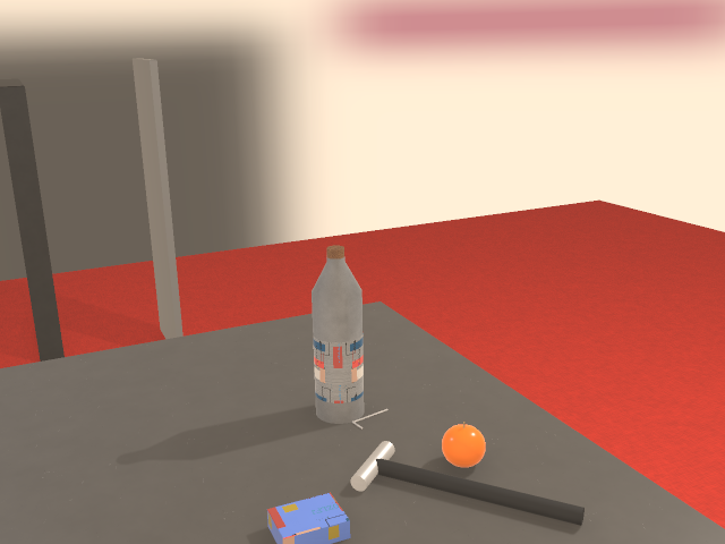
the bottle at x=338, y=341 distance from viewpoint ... 127cm
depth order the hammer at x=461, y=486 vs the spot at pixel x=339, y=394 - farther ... the spot at pixel x=339, y=394
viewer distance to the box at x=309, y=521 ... 100cm
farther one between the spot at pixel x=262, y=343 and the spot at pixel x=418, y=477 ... the spot at pixel x=262, y=343
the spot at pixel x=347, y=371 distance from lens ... 129cm
